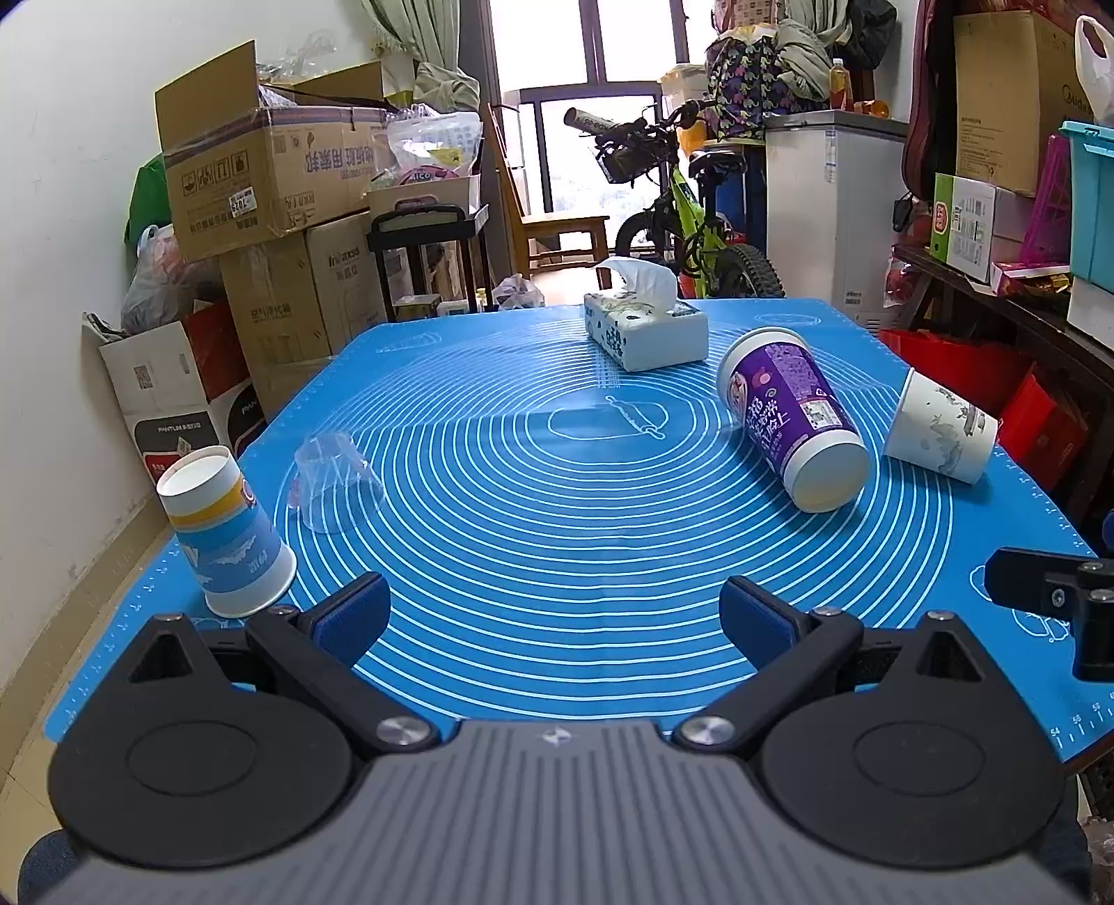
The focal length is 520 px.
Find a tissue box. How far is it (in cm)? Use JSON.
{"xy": [644, 337], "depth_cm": 45.8}
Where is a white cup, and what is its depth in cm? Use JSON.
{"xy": [938, 431], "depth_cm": 27.3}
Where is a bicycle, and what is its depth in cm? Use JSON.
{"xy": [705, 262], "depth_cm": 103.0}
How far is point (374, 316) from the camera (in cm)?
95.4
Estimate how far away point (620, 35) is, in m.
2.262
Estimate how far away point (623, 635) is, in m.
0.227
